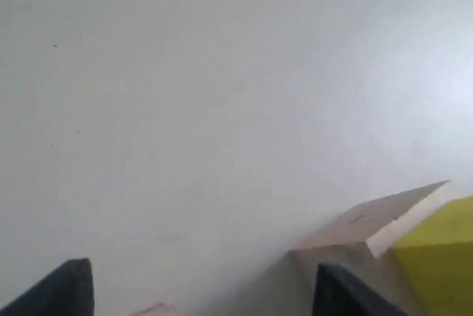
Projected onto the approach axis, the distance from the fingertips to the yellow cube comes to 7.2 centimetres.
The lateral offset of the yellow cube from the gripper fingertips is 10.8 centimetres to the right.
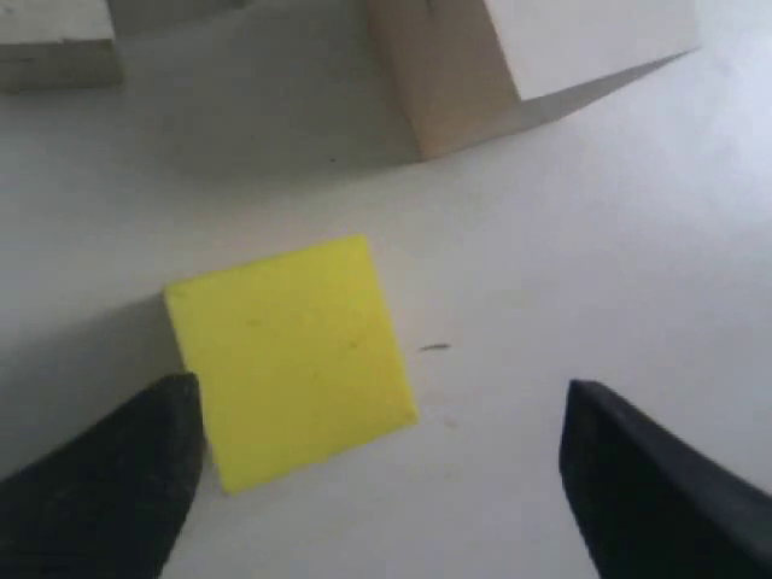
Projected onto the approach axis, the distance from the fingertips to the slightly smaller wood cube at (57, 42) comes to 8.9 centimetres.
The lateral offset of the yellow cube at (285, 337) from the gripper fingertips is 3.0 centimetres to the left.
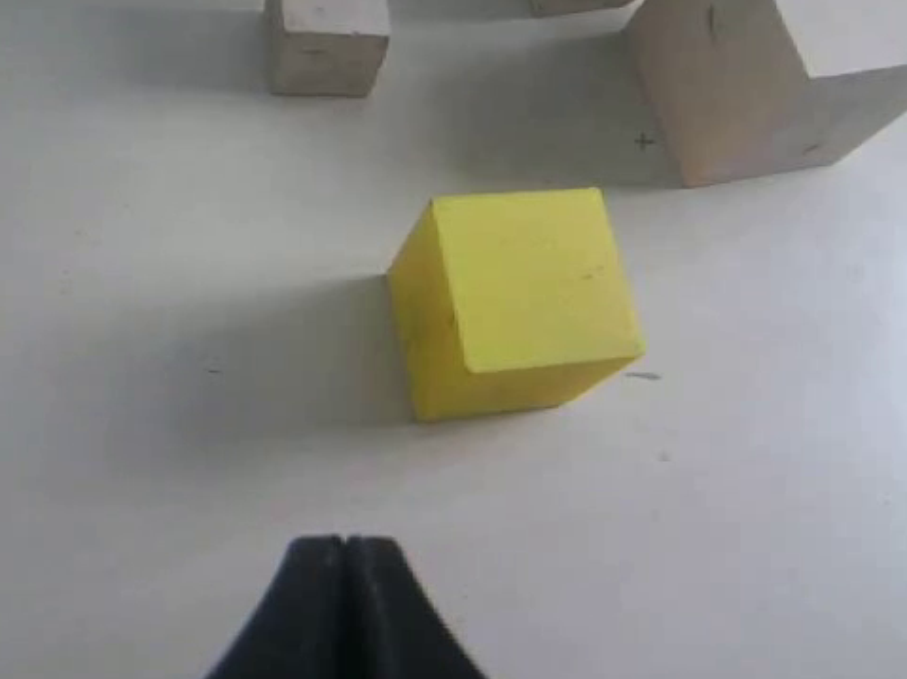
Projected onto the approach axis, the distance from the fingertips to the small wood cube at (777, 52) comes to 24.3 centimetres.
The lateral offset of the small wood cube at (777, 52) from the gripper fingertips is 14.9 centimetres to the right.
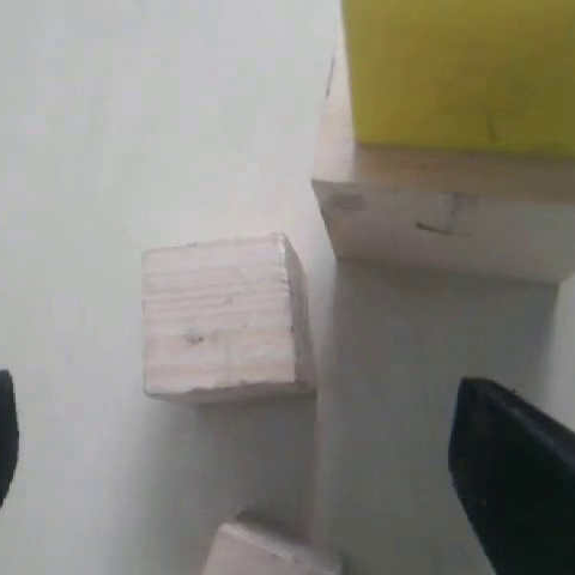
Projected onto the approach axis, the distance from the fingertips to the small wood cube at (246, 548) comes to 3.5 centimetres.
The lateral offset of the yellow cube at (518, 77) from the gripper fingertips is 5.4 centimetres to the right.
